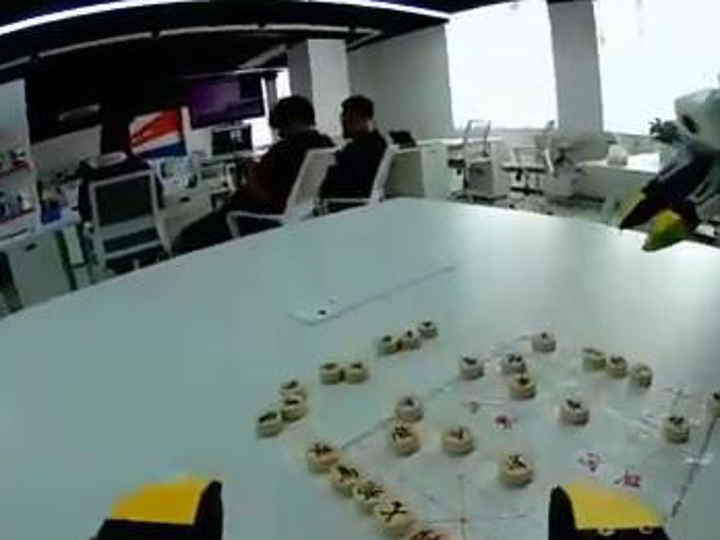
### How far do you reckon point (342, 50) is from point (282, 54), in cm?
104.8 cm or so.

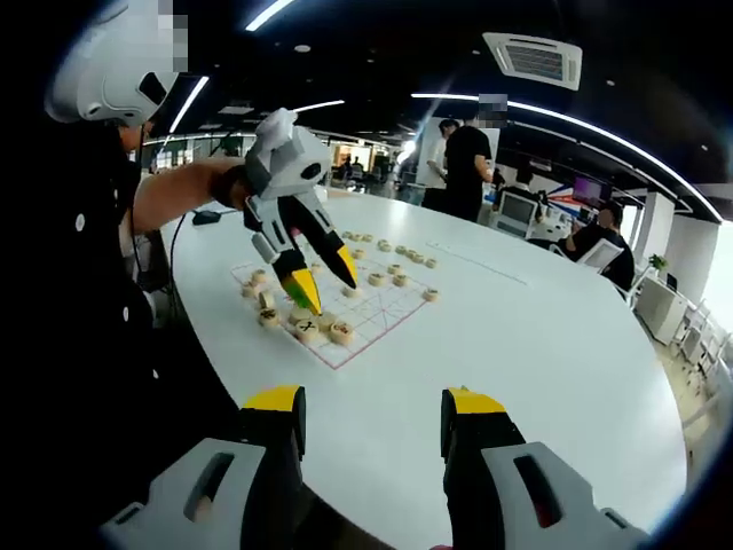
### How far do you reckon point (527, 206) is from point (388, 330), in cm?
269.4 cm or so.

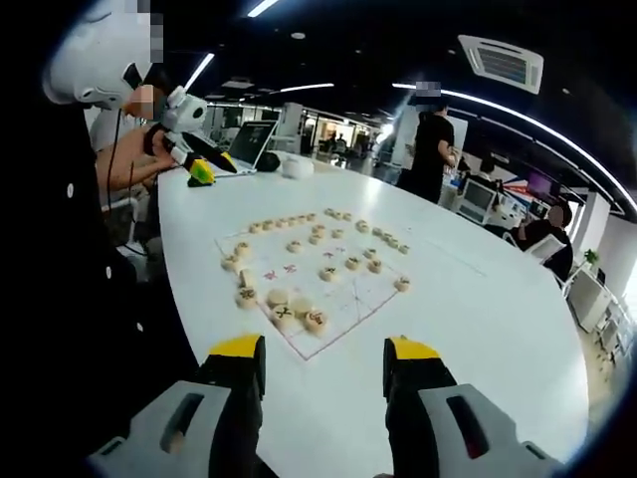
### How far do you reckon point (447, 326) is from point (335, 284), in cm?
18.9 cm or so.

